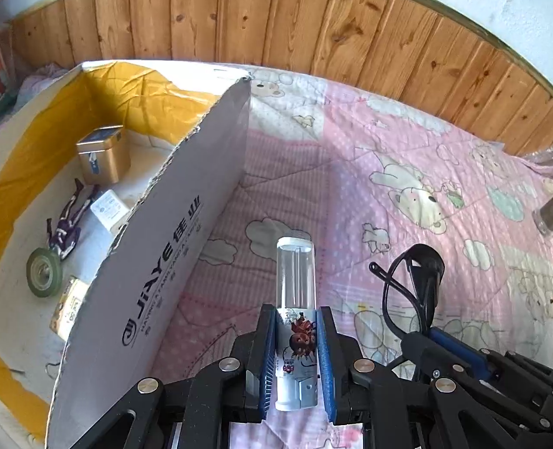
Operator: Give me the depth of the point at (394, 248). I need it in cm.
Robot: Roughly 24.8 cm
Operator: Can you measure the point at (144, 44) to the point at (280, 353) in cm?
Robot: Roughly 55.5 cm
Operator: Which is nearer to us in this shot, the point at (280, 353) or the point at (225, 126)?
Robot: The point at (280, 353)
